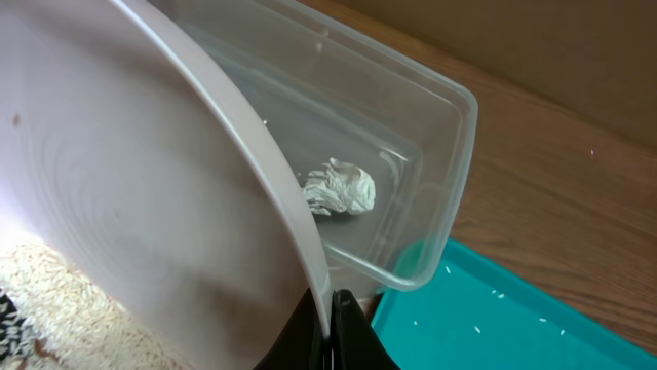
- Is the large teal tray at (429,319) inside 40 cm of the manipulator's finger tips?
- yes
